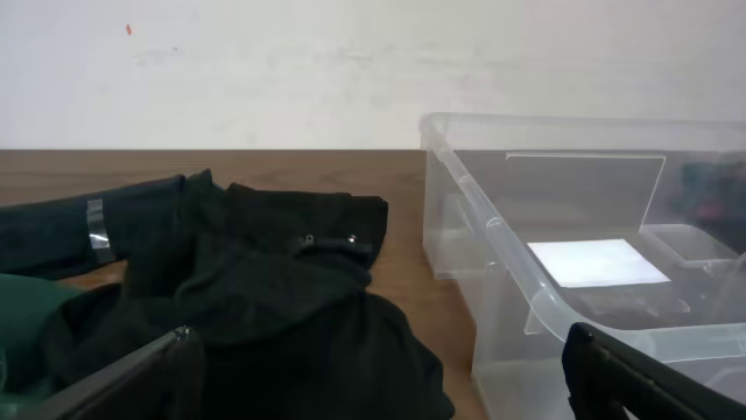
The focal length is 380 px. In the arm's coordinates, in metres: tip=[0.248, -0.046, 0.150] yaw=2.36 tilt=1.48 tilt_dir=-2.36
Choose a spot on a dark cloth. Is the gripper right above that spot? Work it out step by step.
Dark cloth: pixel (252, 274)
Where the gripper would land: below the picture
Error right in the picture ≈ -0.075 m
Error up in the picture ≈ 0.134 m
Picture right, in the arm's axes = (cos(yaw), sin(yaw)) = (cos(2.36), sin(2.36)) = (-0.710, 0.704)
Picture up, in the arm's axes = (-sin(yaw), cos(yaw)) = (-0.704, -0.710)
Move = error right × picture right + error up × picture up = -0.075 × (-0.710, 0.704) + 0.134 × (-0.704, -0.710) = (-0.041, -0.148) m
Goal = tip + move = (0.248, -0.046) + (-0.041, -0.148) = (0.207, -0.194) m
Distance to move = √((-0.041)² + (-0.148)²) = 0.154 m
Lined up (within 0.02 m)? 0.154 ≥ 0.02, so no
